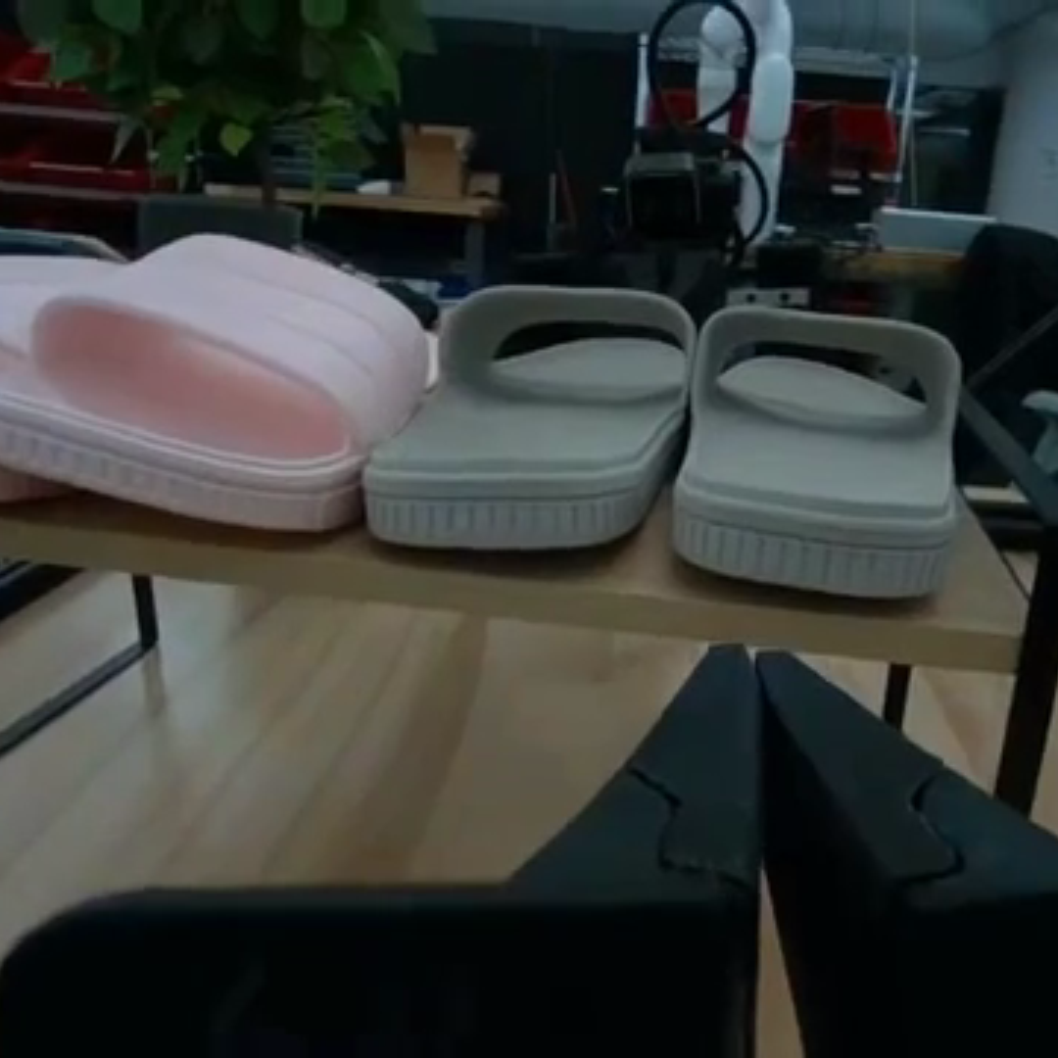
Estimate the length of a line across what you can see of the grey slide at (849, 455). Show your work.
Physical span ≈ 8.1 cm
Opposite edges: (696, 434), (952, 470)
Span in the image = sqrt((952 - 696)^2 + (470 - 434)^2) = 259 px
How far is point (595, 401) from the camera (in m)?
0.348
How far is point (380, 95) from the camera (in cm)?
53.4
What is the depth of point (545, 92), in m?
4.940
